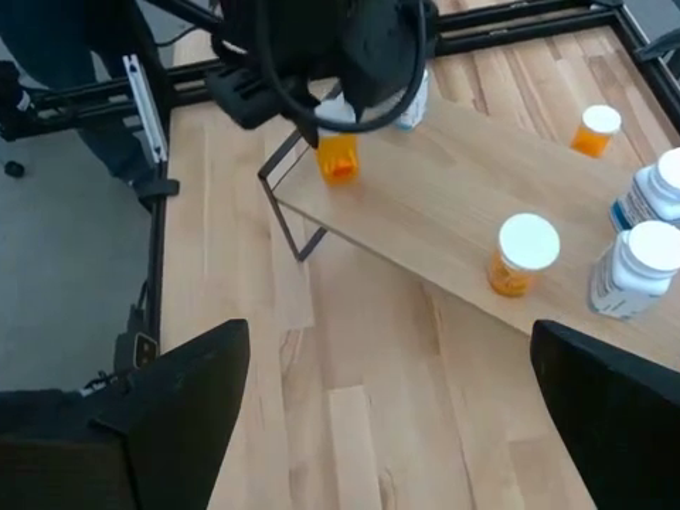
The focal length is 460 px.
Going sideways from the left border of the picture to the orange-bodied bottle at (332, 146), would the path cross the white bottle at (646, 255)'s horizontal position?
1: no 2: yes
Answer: 1
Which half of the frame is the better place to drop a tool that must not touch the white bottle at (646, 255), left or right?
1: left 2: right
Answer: 1
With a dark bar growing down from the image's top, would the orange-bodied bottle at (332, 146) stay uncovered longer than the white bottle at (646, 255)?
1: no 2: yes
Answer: 1
